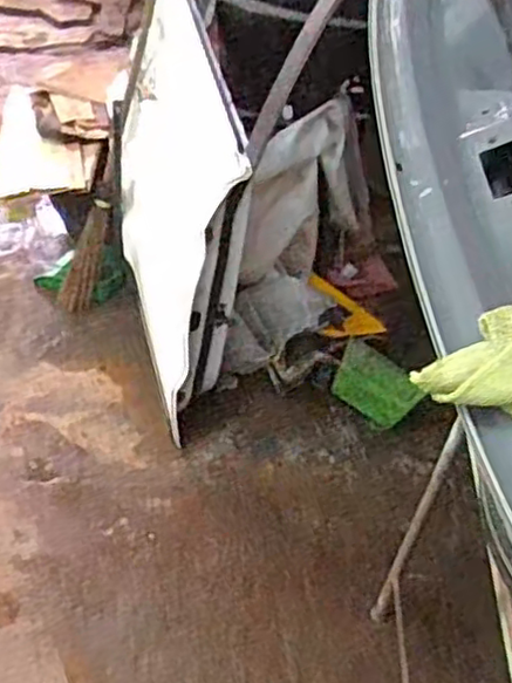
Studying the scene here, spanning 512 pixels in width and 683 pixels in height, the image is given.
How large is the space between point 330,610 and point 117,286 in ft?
4.243

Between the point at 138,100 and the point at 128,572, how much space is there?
149.0 cm

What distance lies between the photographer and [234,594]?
175.5cm

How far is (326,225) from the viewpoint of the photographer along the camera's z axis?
9.223 ft

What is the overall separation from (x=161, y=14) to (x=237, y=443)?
1.300m

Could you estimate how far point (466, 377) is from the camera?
0.399 m

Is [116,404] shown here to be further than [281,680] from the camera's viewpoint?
Yes

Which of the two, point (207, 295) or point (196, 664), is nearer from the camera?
point (196, 664)

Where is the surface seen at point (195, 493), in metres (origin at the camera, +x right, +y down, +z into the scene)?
(-0.165, 0.414, 1.975)

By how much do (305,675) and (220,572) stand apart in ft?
1.092

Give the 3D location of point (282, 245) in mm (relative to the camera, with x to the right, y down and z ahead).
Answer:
(85, -288, 2440)

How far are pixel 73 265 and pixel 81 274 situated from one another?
1.66 inches

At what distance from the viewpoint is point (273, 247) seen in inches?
94.95

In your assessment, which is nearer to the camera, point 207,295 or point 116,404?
point 207,295

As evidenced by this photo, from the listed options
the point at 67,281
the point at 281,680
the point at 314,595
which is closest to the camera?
the point at 281,680

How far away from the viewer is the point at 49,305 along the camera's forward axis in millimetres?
2600

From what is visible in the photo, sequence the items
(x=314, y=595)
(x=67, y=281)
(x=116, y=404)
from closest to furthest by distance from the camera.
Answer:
(x=314, y=595), (x=116, y=404), (x=67, y=281)

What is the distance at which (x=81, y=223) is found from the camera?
2539 mm

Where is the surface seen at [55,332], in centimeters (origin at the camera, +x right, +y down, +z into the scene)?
(-65.3, -1.8, 248.6)

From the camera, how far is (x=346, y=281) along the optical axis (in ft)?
9.209

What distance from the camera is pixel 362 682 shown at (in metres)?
1.593

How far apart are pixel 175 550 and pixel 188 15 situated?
1.552m

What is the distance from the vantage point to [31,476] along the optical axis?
77.93 inches
